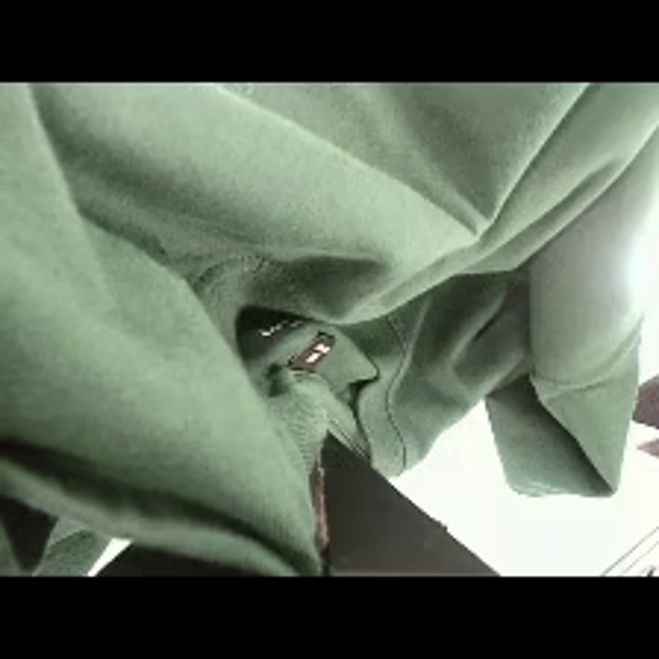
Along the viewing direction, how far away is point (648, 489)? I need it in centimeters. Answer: The depth is 46.7 cm.
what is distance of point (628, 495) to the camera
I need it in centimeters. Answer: 45.4 cm or so.
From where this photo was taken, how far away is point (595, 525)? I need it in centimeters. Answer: It's about 43.5 cm away.
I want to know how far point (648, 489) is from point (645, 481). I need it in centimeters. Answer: Approximately 0.9 cm.
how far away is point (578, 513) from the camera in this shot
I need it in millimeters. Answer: Around 422 mm.
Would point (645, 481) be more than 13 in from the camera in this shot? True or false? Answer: true
